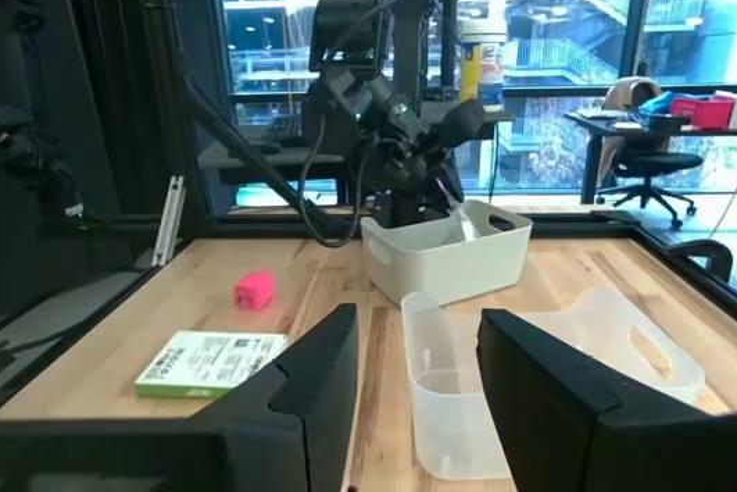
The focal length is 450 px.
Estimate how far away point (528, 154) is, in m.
3.567
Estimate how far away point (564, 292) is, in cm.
57.3
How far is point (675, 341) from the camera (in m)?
0.470
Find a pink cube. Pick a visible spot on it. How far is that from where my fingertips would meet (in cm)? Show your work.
Where the fingertips would meet: pixel (425, 322), depth ≈ 10.9 cm
Pink cube: pixel (254, 289), depth ≈ 53.4 cm
Ahead = object depth - fingertip depth = 53.4 - 10.9 = 42.5 cm
Right of the fingertips ≈ -16.0 cm
Down from the fingertips ≈ 3.4 cm
Total distance = √(ahead² + right² + down²) = √(42.5² + (-16.0)² + 3.4²) = 45.5 cm
